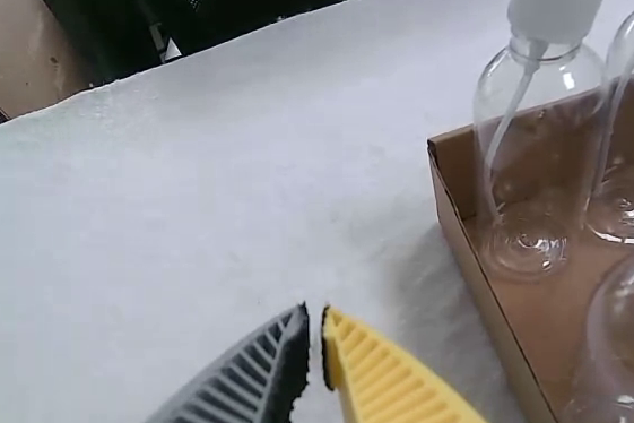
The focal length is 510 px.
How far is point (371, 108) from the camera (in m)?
0.319
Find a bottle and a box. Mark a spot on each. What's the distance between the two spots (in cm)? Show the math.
Bottle: pixel (537, 138), depth ≈ 17.6 cm
Box: pixel (535, 321), depth ≈ 20.3 cm
Offset in the image plane ≈ 6.8 cm
Depth offset = 20.3 - 17.6 = 2.7 cm
Straight-line distance = √(offset in the image plane² + depth offset²) = √(6.8² + 2.7²) = 7.3 cm
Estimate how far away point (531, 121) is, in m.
0.168
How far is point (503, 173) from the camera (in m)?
0.197
